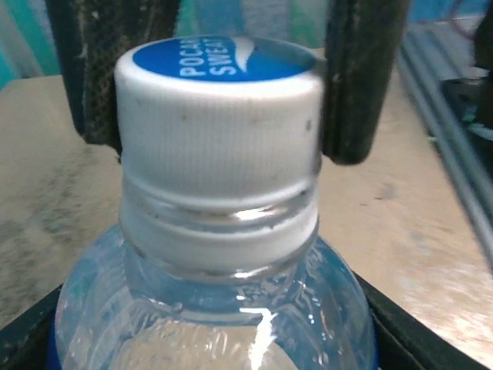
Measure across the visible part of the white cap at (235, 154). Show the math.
Real span: about 3.1 cm
Endpoints: (122, 154), (320, 154)
Span in the image = 320 - 122 = 198 px
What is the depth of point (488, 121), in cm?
37.4
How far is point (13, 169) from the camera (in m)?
0.512
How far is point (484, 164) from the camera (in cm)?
36.6
